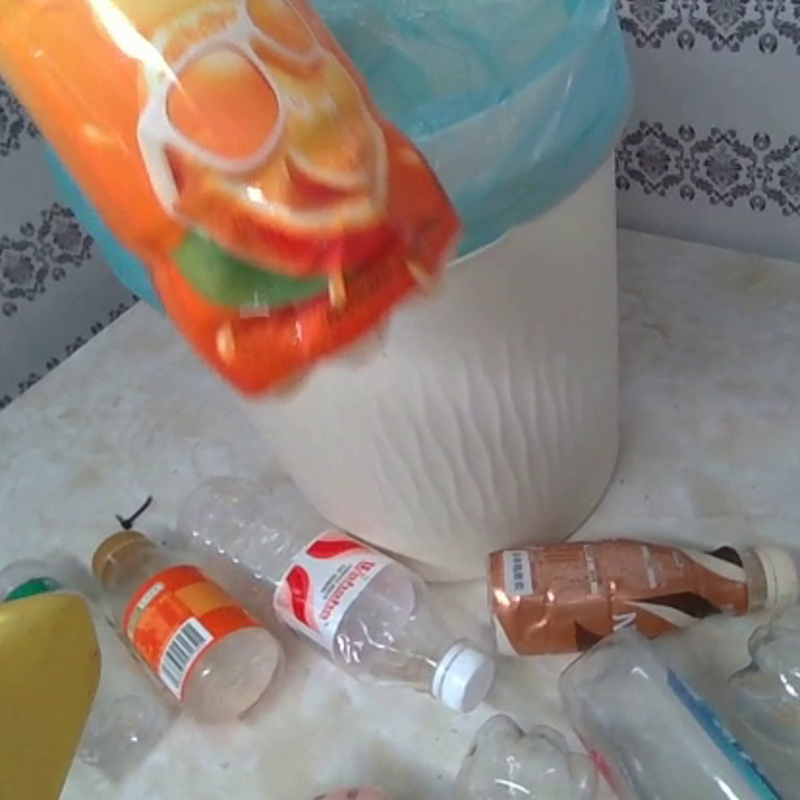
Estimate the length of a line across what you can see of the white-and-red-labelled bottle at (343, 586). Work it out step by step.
True span ~ 5.7 cm
Edges: (306, 636), (372, 550)
Apparent span = sqrt((372 - 306)**2 + (636 - 550)**2) = 108 px
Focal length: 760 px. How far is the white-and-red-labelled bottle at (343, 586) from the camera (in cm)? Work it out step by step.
Depth = focal length * true span / apparent span = 760 * 5.7 / 108 = 40.1 cm
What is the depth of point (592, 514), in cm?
48.7
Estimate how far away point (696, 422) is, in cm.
52.4
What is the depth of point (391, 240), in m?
0.14
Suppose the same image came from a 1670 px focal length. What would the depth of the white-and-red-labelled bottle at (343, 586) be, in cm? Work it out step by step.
Depth = focal length * true span / apparent span = 1670 * 5.7 / 108 = 88.1 cm
